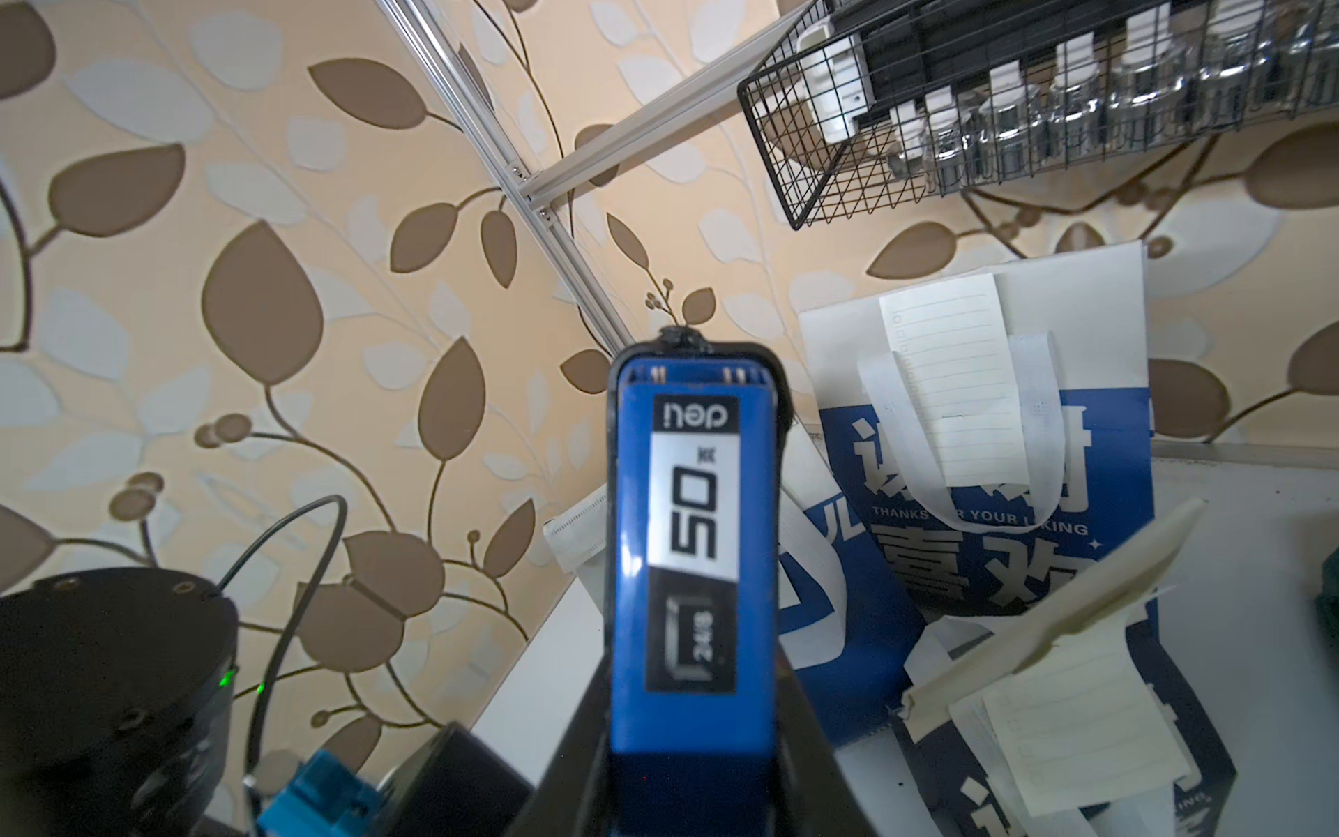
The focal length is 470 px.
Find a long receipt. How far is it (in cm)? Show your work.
Position in the image: (941, 318)
Endpoints: (935, 281), (979, 485)
Apparent span = √((979 - 935)² + (485 - 281)²) = 209 px
Physical span ≈ 13.8 cm
Distance = focal length · physical span / apparent span = 470 · 13.8 / 209 = 31.0 cm
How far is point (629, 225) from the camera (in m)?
0.635
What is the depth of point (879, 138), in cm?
27.1
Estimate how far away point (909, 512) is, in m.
0.373
